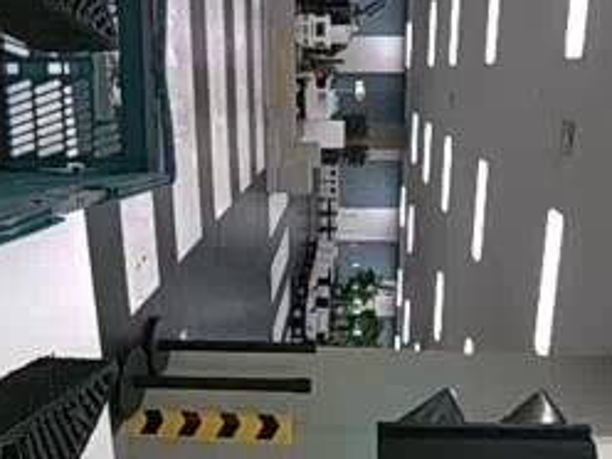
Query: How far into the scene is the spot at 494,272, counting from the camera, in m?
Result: 5.836 metres.
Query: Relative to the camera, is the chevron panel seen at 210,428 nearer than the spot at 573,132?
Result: Yes.
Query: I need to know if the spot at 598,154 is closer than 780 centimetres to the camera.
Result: Yes.
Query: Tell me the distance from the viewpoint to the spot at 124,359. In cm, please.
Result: 257.7 centimetres.
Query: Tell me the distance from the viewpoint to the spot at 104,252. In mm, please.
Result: 2354 millimetres.
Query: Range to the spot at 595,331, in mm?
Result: 3489 millimetres.
